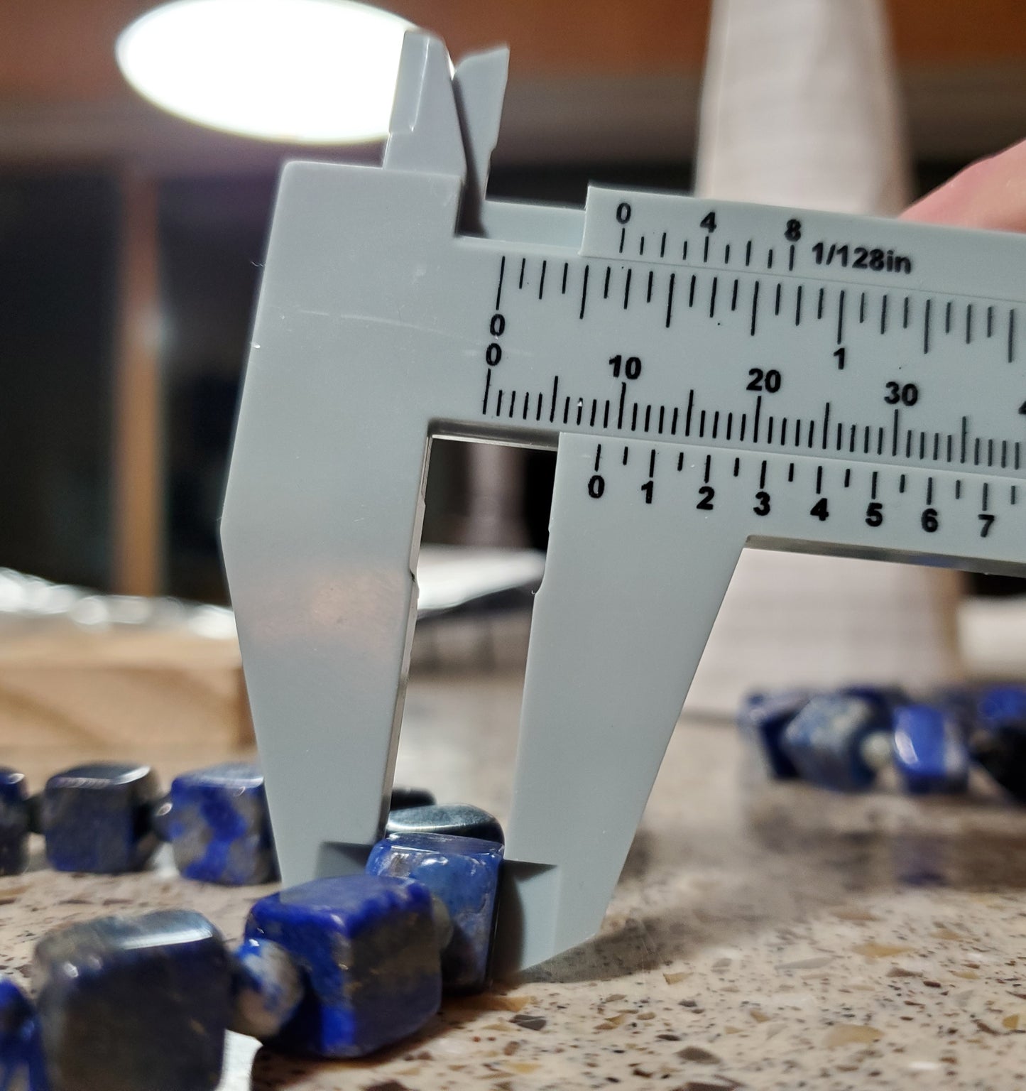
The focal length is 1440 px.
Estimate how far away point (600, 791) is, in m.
0.096
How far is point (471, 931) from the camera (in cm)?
9.3
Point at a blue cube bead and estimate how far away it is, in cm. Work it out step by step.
Location: (354, 960)
Edge pixels: (335, 879), (376, 1048)
Span in pixels = √((376 - 335)² + (1048 - 879)²) = 174 px
Physical span ≈ 1.0 cm
Distance = focal length × physical span / span in pixels = 1440 × 1.0 / 174 = 8.3 cm
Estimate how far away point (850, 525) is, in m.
0.097
